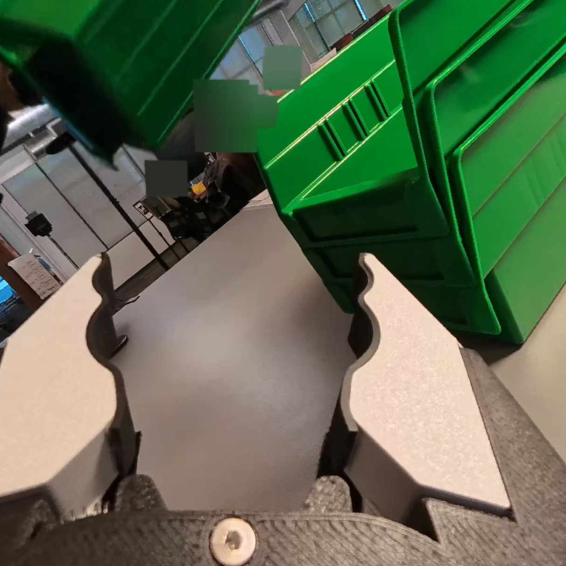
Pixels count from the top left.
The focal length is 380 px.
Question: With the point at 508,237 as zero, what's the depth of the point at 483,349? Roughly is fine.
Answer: approximately 3 centimeters

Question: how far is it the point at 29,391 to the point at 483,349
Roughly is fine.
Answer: approximately 20 centimeters

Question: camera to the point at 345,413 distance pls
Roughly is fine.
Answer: approximately 7 centimeters

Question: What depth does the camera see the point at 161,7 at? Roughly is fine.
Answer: approximately 20 centimeters

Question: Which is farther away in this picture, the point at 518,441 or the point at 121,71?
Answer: the point at 121,71

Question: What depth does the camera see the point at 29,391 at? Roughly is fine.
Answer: approximately 7 centimeters

